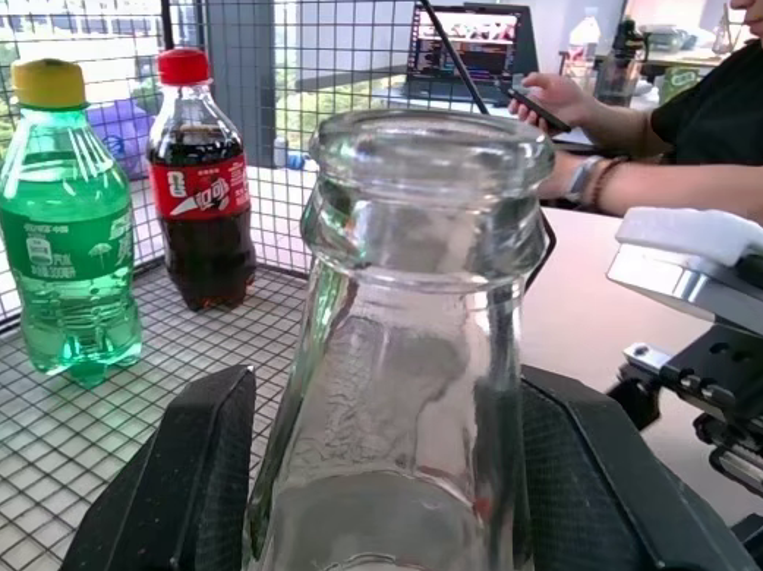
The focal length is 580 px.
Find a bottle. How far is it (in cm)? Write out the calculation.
Position in the image: (59, 188)
Edge pixels: (35, 61), (99, 383)
Size in pixels = √((99 - 35)² + (383 - 61)²) = 328 px
True size ≈ 15.8 cm
Depth = focal length × true size / size in pixels = 580 × 15.8 / 328 = 27.9 cm
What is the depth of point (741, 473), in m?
0.19
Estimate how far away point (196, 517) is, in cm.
6.4
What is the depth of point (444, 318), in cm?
7.8
